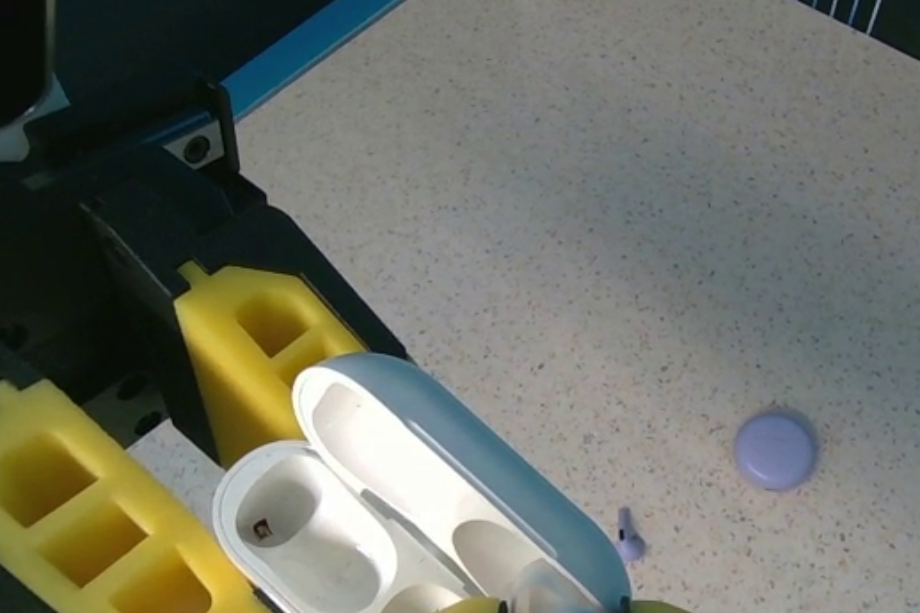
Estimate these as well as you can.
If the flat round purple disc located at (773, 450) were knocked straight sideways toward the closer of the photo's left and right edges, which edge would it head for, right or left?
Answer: Right.
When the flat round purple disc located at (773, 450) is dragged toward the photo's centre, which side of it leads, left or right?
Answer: Left.
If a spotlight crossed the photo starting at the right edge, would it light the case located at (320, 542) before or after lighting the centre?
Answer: After.
